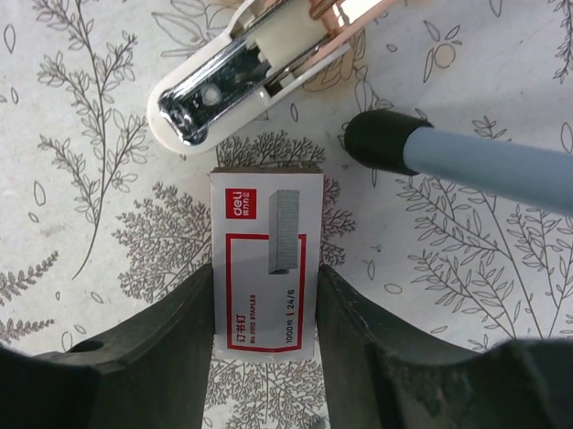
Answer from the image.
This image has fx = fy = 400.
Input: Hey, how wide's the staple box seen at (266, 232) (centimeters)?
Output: 3.5 centimeters
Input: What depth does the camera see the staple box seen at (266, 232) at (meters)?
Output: 0.130 meters
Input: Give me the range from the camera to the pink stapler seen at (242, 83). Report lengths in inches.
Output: 4.7 inches
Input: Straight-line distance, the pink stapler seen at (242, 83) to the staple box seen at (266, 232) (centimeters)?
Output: 4.7 centimeters
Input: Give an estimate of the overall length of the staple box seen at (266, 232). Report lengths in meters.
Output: 0.068 meters
